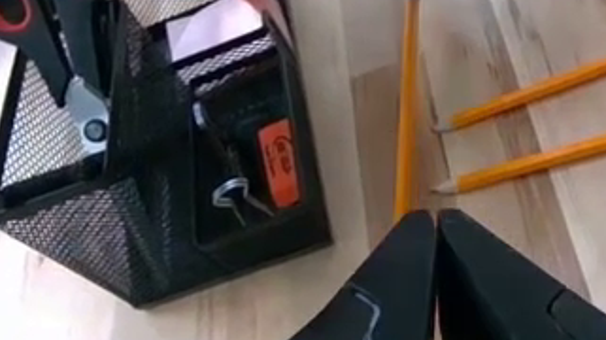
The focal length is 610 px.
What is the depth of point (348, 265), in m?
0.285
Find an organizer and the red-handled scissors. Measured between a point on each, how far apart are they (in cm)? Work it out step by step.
Organizer: at (110, 212), depth: about 24.3 cm
Red-handled scissors: at (17, 16), depth: about 27.0 cm
Gap across the image: about 10.0 cm
Depth gap = 27.0 - 24.3 = 2.7 cm
Distance = sqrt(gap across the image^2 + depth gap^2) = sqrt(10.0^2 + 2.7^2) = 10.4 cm
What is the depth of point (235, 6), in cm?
39.1
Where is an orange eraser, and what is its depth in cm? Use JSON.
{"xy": [274, 133], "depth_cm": 33.0}
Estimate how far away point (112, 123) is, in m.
0.237
